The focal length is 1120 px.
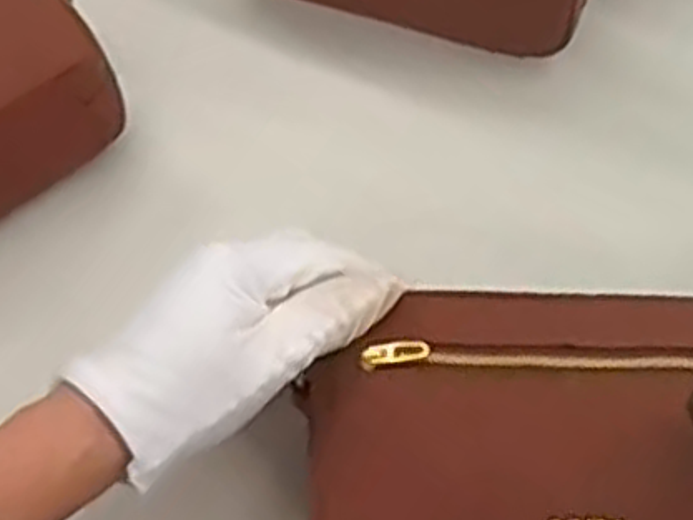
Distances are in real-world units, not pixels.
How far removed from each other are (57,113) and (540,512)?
0.915ft

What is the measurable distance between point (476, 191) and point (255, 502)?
0.18m

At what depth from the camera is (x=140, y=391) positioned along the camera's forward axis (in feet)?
1.30

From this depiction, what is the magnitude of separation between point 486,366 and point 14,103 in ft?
0.78

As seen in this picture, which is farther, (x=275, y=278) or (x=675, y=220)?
(x=675, y=220)

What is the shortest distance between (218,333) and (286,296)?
33 millimetres

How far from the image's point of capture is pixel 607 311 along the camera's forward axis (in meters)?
0.44

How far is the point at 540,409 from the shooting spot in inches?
15.89

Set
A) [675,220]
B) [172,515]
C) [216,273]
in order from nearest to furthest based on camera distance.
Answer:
[216,273], [172,515], [675,220]

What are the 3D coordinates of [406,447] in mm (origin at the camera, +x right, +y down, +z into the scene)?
(22, 67, 410)

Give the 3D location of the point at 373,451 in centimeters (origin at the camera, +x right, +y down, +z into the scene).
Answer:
(1.0, 6.8, 41.3)

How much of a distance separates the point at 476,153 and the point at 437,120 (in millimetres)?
26

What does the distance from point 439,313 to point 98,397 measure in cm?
13.2

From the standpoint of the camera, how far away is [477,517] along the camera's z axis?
393 millimetres

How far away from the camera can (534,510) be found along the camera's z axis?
0.39m

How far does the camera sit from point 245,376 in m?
0.40

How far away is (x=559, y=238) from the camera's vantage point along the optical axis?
531mm

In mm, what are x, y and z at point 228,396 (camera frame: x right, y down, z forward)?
(-41, 47, 401)

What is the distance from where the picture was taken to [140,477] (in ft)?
1.29

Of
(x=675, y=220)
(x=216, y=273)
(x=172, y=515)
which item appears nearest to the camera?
(x=216, y=273)

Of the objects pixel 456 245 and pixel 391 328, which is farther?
pixel 456 245

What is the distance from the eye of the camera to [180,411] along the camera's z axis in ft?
1.30
